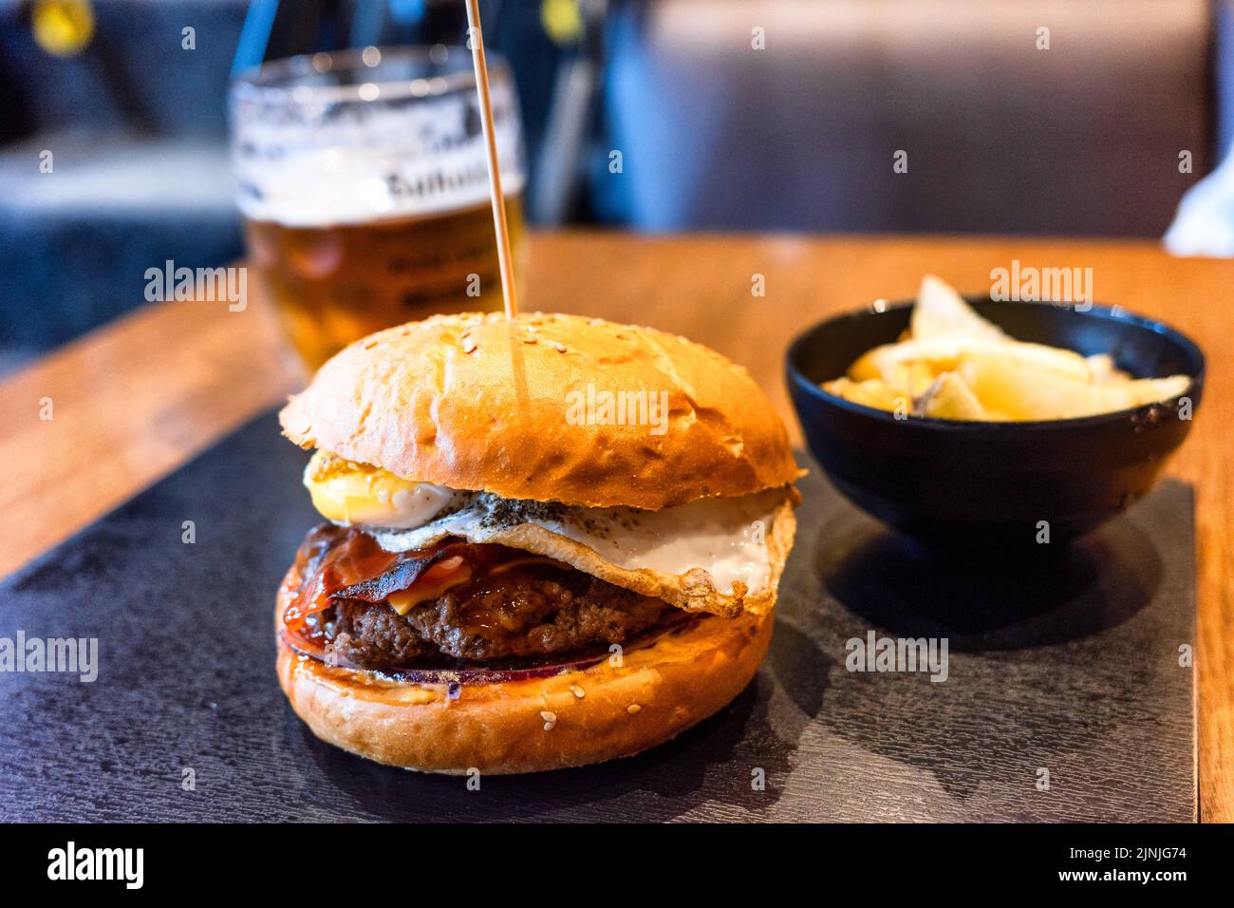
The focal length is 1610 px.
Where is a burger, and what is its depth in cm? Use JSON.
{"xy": [529, 540], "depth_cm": 36.3}
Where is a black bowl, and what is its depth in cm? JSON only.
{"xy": [995, 454], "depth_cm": 38.9}
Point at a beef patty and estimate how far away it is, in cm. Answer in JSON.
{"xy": [492, 619], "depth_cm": 36.6}
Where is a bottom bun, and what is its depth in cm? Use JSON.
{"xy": [533, 703], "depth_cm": 35.9}
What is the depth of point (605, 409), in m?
0.362
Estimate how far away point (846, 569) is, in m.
0.438
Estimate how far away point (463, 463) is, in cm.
35.2
